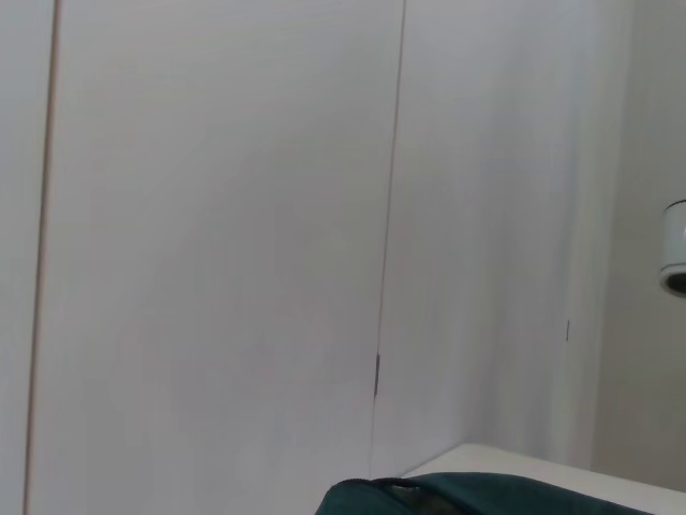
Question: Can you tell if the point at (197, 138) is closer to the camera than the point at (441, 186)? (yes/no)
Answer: yes

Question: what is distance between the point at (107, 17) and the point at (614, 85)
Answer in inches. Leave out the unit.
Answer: 53.4

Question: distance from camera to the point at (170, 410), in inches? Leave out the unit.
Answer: 17.9

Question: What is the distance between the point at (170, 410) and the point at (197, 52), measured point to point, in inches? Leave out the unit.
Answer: 9.7

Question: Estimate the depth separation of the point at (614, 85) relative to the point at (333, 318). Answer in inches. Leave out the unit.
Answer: 34.4

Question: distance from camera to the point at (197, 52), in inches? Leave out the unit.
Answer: 17.6

